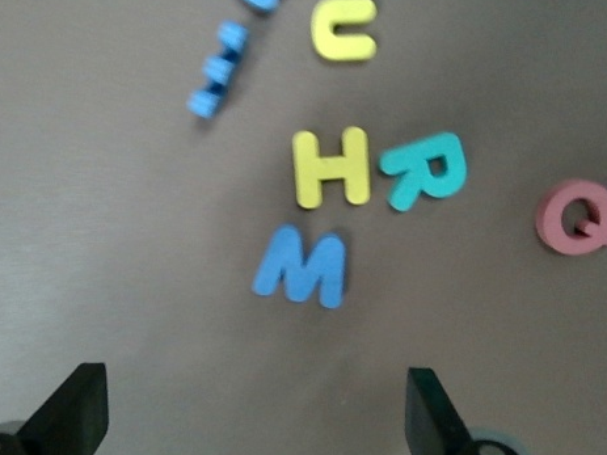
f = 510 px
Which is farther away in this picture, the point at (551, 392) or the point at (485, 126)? the point at (551, 392)
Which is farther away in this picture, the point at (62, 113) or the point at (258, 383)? the point at (258, 383)
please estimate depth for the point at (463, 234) roughly 0.22 m
